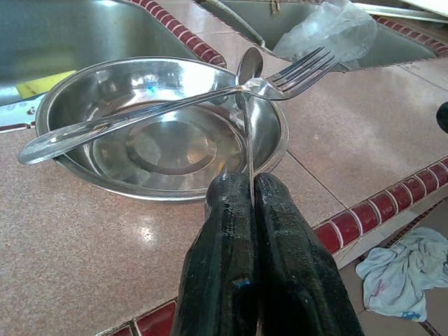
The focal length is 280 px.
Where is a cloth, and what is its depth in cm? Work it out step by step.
Pixel: (402, 269)
Opposite edges: (401, 239), (401, 317)
Apparent size = 317 - 239 = 78 px
Physical size ≈ 27.1 cm
Depth = focal length * physical size / apparent size = 280 * 27.1 / 78 = 97.3 cm
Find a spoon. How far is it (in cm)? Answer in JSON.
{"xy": [249, 64], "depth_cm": 18.4}
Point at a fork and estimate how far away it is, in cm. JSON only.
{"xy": [309, 66], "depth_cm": 18.9}
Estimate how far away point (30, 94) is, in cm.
41.2
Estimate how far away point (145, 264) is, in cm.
13.5
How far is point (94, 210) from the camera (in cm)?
15.0
